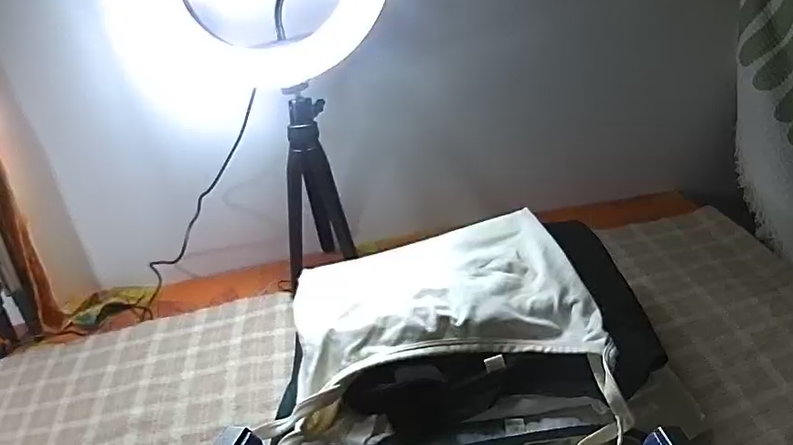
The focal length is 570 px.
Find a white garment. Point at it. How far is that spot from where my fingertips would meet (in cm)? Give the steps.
Where the fingertips would meet: at (463, 432), depth: about 12.9 cm
White garment: at (497, 286), depth: about 42.2 cm
Ahead = object depth - fingertip depth = 42.2 - 12.9 = 29.3 cm
Right of the fingertips: about 2.7 cm
Down from the fingertips: about -2.8 cm
Distance = sqrt(ahead^2 + right^2 + down^2) = sqrt(29.3^2 + 2.7^2 + (-2.8)^2) = 29.6 cm
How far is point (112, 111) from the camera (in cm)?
50.1
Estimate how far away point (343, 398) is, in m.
0.371
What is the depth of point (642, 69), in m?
0.638
